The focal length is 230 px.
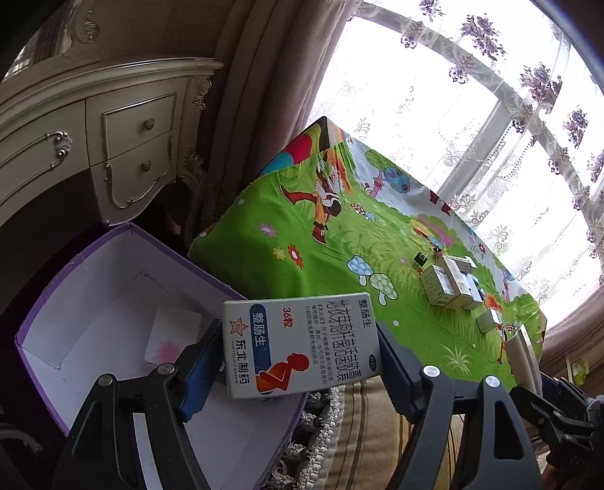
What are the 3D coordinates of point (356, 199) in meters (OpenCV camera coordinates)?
(0.138, -0.143, 0.520)

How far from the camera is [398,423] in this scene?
6.05 inches

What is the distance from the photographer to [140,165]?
1.397 feet

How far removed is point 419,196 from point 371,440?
69.4 cm

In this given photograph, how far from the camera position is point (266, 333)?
0.290 feet

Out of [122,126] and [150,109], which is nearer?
[122,126]

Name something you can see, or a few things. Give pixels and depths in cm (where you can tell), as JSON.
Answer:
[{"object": "bright window", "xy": [434, 94]}, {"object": "white medicine box", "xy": [302, 345], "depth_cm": 8.9}, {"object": "cream carved dresser", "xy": [94, 150]}, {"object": "open purple box", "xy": [94, 259]}]

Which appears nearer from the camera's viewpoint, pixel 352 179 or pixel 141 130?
pixel 141 130

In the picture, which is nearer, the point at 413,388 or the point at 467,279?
the point at 413,388

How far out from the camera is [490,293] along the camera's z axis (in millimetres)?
528

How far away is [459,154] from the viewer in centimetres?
59.8

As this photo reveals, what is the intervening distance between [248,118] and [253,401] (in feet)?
2.15

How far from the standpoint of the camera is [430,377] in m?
0.06

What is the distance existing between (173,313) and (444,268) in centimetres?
48.2

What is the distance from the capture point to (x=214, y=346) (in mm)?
90

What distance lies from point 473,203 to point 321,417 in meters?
0.81

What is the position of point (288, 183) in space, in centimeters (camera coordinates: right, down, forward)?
(-1.4, -12.5, 36.4)

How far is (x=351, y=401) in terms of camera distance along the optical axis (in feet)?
0.62
